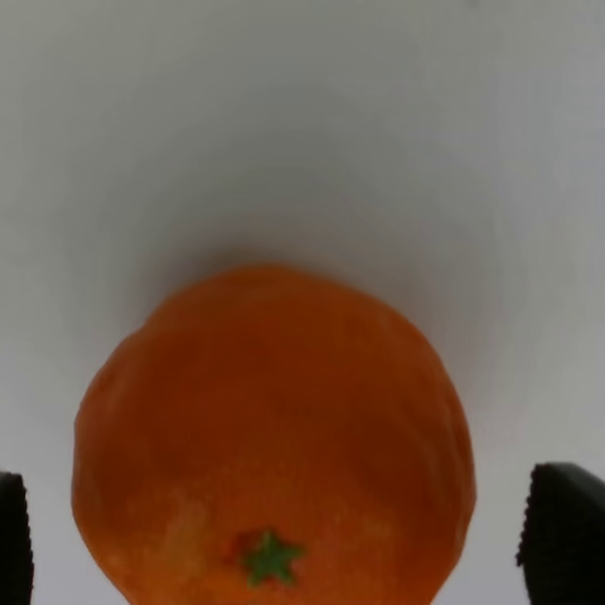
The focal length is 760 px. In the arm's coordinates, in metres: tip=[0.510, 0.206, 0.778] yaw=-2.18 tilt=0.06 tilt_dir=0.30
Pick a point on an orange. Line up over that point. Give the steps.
Orange: at (272, 429)
Going straight down, the gripper lands at: (273, 494)
Error right in the picture: about 0.000 m
Error up in the picture: about 0.009 m
Picture right, in the arm's axes = (cos(yaw), sin(yaw)) = (cos(-2.18), sin(-2.18)) = (-0.572, -0.820)
Picture up, in the arm's axes = (-sin(yaw), cos(yaw)) = (0.820, -0.572)
Move = error right * picture right + error up * picture up = 0.000 * (-0.572, -0.820) + 0.009 * (0.820, -0.572) = (0.007, -0.005) m
New position = tip + move = (0.510, 0.206) + (0.007, -0.005) = (0.517, 0.201) m
Distance to move = sqrt(0.007^2 + (-0.005)^2) = 0.009 m
Lined up before the move (within 0.02 m)? 0.009 < 0.02, so yes
